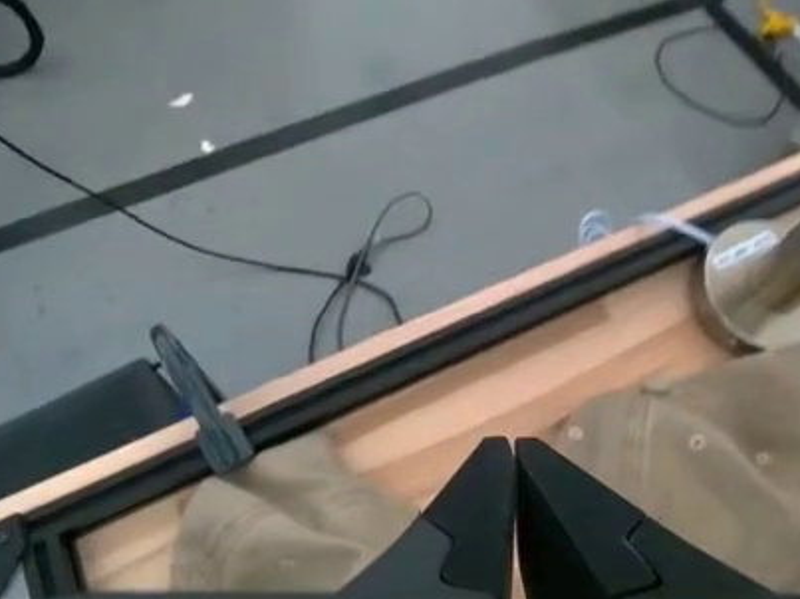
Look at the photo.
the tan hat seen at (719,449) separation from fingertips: 9.9 inches.
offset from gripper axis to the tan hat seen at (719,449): Right 4.8 inches; down 3.9 inches.
